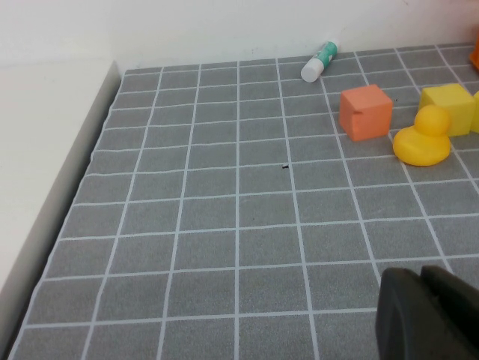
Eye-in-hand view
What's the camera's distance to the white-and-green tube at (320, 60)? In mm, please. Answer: It's about 577 mm away.
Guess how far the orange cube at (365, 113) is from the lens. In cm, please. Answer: Its depth is about 44.1 cm.
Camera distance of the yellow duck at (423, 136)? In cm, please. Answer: About 41.3 cm.
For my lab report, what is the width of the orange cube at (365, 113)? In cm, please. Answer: Around 5.6 cm, I'd say.
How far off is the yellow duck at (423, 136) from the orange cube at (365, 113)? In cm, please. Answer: About 5.8 cm, straight-line.
